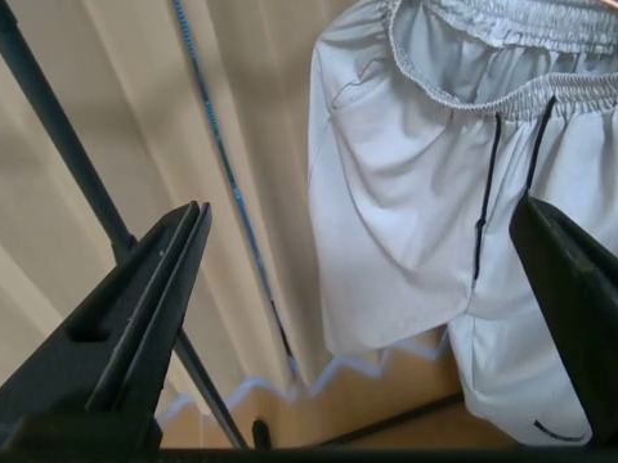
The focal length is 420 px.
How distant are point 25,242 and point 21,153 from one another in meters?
0.15

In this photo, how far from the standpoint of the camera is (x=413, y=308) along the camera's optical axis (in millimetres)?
657

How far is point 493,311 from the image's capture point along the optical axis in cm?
55.7

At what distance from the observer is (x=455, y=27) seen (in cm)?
40.1

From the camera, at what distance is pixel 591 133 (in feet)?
1.15

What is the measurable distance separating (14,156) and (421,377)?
40.68 inches

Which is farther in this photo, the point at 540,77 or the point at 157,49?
the point at 157,49

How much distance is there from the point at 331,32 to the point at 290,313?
0.60 m

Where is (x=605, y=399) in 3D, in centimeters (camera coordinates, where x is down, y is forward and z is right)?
(4.3, 10.3, 7.6)

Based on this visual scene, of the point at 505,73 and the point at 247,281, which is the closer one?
the point at 505,73

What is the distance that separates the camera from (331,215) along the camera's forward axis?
2.147ft

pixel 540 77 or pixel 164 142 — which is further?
pixel 164 142

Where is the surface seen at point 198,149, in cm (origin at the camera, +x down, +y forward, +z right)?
(-12.7, 65.1, -17.0)

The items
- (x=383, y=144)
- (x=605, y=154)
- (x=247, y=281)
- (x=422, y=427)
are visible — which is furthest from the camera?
(x=422, y=427)

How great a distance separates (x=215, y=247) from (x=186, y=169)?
0.603ft

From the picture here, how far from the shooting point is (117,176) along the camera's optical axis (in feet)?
2.22

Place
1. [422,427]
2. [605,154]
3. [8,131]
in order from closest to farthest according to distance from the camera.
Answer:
1. [605,154]
2. [8,131]
3. [422,427]

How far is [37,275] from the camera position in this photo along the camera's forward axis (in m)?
0.74

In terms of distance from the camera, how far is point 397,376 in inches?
45.34

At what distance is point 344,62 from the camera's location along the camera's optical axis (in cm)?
49.8

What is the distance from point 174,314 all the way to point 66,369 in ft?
0.12

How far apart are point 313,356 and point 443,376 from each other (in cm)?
36.3

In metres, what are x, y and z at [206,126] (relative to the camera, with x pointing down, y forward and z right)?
(-0.153, 0.613, -0.149)
